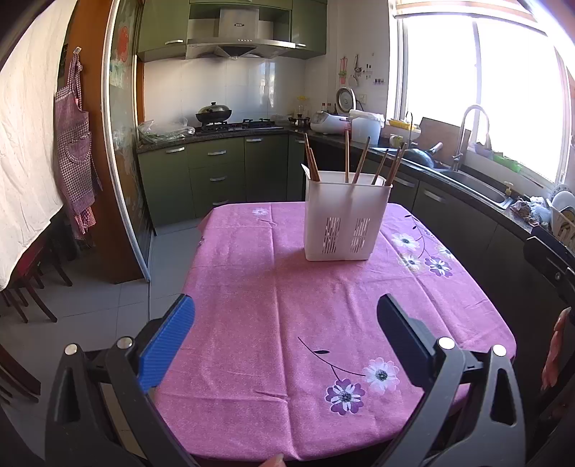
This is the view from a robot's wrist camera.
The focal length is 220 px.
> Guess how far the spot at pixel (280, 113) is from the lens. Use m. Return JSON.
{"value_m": 2.17}
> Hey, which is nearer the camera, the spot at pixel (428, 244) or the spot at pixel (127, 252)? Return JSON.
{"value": "spot at pixel (428, 244)"}
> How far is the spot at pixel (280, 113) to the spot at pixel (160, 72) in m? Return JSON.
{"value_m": 1.38}
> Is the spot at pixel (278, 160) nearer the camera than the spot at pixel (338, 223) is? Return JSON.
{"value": false}
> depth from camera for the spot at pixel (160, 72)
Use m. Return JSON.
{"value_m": 1.41}
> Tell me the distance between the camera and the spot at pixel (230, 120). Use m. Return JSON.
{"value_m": 1.99}
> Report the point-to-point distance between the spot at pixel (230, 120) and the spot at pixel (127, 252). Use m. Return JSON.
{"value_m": 1.60}
